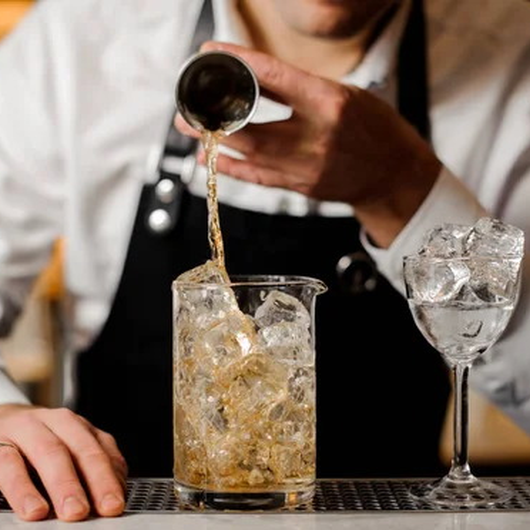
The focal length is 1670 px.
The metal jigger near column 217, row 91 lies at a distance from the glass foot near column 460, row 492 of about 1 ft.
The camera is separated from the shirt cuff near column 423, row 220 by 4 ft.
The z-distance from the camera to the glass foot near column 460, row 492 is 3 ft.
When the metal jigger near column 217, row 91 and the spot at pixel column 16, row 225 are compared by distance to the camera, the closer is the metal jigger near column 217, row 91.
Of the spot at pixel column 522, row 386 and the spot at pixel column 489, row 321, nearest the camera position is the spot at pixel column 489, row 321.
